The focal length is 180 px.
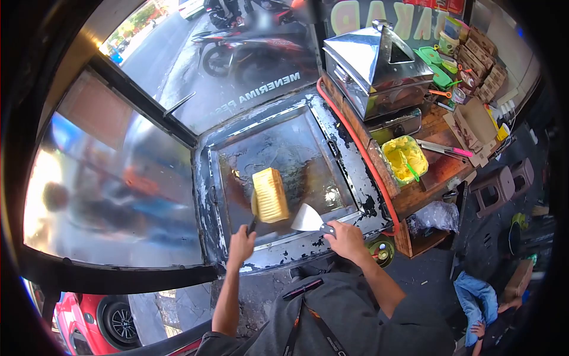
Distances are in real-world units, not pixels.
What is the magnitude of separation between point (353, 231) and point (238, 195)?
19.16 inches

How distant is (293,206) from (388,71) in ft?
1.789

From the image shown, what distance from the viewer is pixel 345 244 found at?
0.389m

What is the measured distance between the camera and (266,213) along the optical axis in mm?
586

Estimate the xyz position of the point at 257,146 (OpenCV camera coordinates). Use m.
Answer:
(-0.110, -0.116, 0.785)

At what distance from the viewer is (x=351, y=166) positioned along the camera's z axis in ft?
2.071

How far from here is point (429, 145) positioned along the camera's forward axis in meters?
0.543

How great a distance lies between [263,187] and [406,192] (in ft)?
1.656

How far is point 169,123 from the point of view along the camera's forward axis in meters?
0.685

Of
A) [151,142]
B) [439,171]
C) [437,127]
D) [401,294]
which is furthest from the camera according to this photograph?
[151,142]

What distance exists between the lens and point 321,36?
551 mm

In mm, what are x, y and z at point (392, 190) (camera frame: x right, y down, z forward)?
(332, 52, 482)

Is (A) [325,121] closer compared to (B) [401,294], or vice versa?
(B) [401,294]

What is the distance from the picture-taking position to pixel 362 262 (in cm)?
35.2

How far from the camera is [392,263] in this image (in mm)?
1107

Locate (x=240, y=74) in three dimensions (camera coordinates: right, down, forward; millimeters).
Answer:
(-514, -1195, 1941)

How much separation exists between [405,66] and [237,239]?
701 mm

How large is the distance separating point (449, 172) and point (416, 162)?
0.703 ft

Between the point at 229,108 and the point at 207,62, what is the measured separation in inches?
85.65

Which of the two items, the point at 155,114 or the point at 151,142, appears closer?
the point at 155,114

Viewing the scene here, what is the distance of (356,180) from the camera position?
23.93 inches

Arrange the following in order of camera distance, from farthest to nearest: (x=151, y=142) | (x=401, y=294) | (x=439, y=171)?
(x=151, y=142)
(x=439, y=171)
(x=401, y=294)

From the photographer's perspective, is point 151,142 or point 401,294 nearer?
point 401,294
